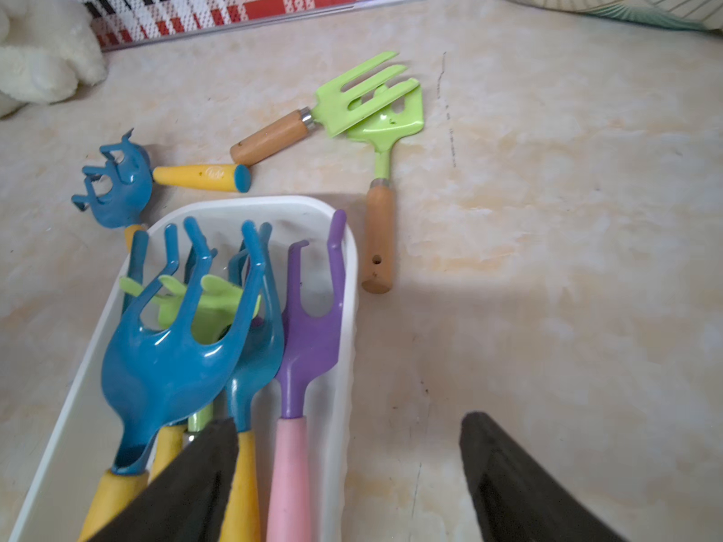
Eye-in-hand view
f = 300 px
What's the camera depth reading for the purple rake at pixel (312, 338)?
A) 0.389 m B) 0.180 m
B
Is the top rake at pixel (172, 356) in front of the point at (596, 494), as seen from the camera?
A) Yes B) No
A
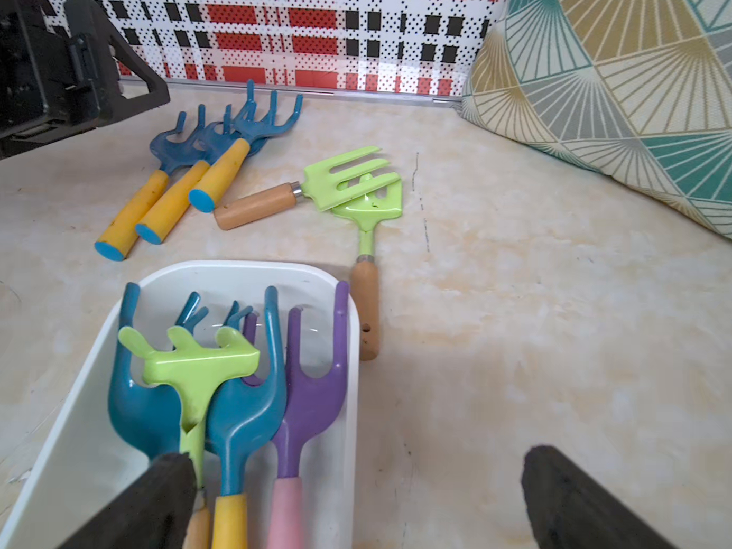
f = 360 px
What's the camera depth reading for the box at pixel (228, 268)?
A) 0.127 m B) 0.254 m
B
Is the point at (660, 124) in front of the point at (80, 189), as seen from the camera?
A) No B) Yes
B
